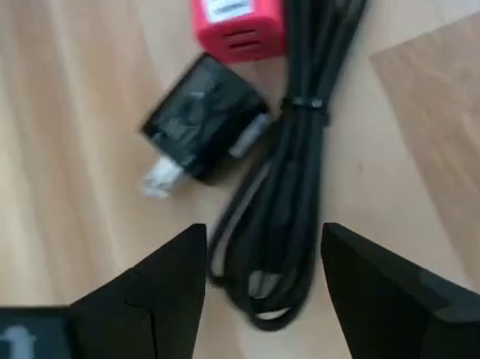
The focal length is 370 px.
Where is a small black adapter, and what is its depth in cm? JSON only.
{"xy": [211, 118], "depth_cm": 12.6}
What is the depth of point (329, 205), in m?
0.14
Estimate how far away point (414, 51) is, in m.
0.14
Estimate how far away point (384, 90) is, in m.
0.14
